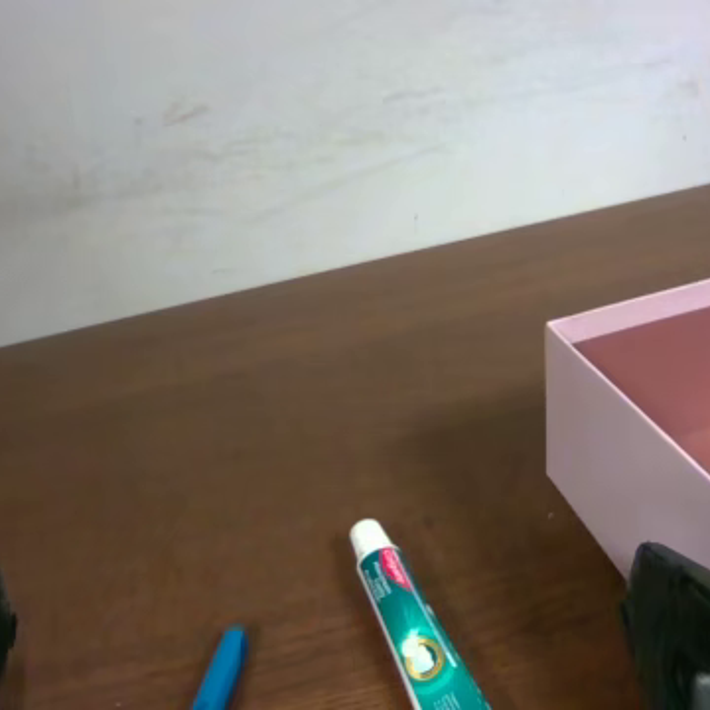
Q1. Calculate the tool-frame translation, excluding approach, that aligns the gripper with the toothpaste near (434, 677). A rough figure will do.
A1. You'd move 4 cm to the right and 14 cm down.

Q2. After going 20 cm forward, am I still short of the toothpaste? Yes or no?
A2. no

